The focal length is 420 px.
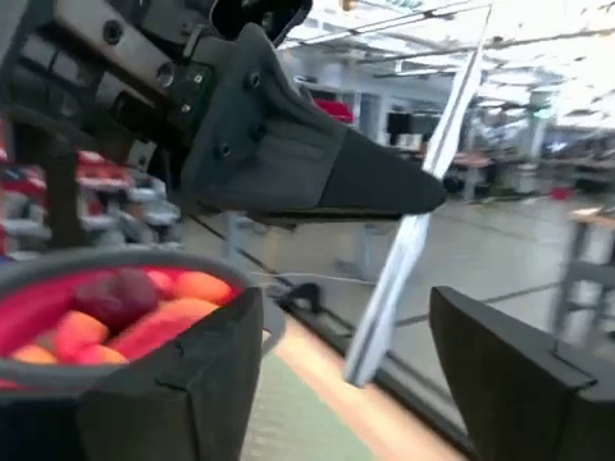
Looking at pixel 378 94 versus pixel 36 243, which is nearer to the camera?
pixel 36 243

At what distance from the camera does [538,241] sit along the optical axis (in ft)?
16.37

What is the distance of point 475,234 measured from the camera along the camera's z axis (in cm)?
511.7

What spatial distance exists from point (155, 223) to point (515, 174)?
4834mm

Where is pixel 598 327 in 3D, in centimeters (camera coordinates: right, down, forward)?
(201.1, 66.8, 282.5)

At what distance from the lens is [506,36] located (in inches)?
181.86

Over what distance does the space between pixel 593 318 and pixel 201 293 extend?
330.6 cm

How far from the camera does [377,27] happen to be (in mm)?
5096

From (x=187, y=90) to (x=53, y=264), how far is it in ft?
0.91

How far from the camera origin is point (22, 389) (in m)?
0.04

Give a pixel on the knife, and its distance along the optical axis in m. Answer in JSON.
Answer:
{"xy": [385, 301], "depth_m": 0.138}

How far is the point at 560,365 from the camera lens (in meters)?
0.06

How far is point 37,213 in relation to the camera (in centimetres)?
201.8

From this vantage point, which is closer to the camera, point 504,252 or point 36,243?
point 36,243

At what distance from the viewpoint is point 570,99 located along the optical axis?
482.5 cm

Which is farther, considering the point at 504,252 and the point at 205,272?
the point at 504,252

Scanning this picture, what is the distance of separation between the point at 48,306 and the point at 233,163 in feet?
0.90

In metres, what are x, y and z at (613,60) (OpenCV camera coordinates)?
(3.246, -1.804, 4.364)
